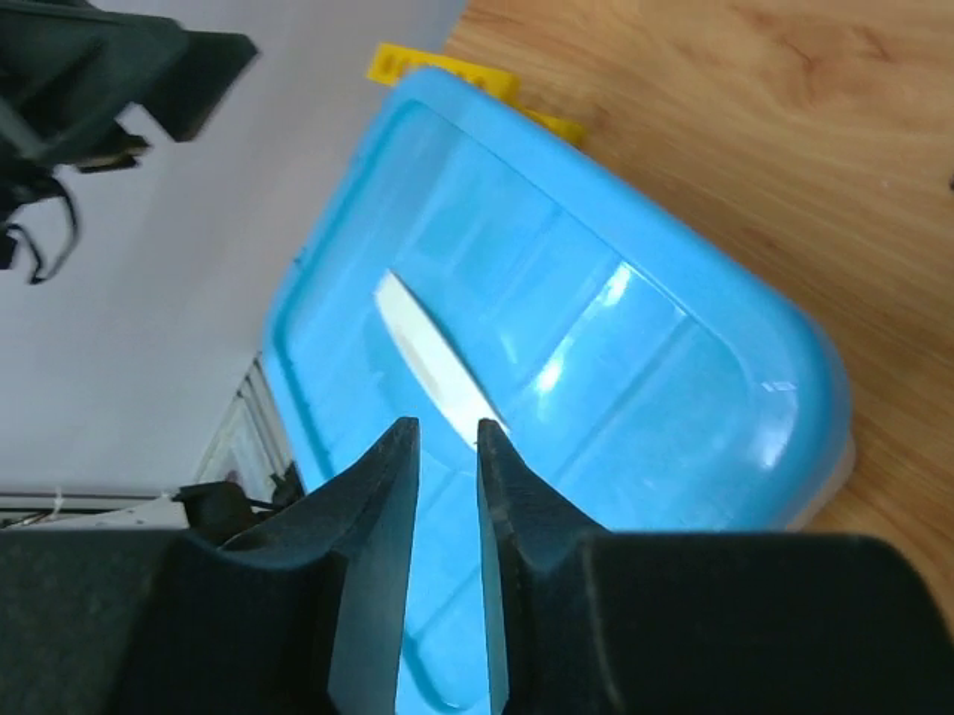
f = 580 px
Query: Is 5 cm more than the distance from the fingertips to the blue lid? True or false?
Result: false
